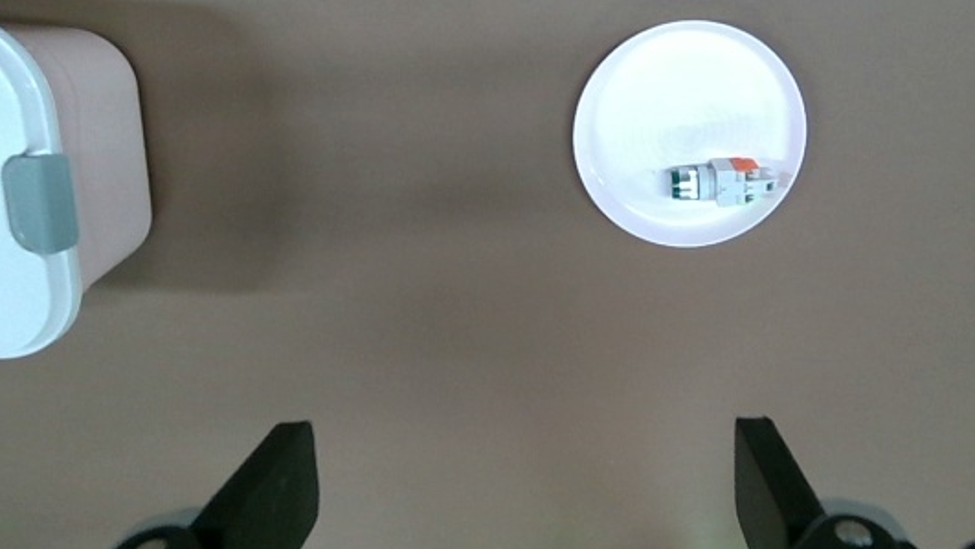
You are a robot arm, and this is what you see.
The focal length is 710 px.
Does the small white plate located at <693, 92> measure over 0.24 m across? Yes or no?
no
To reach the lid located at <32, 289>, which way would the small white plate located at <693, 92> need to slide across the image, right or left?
left
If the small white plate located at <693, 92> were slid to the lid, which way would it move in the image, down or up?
down
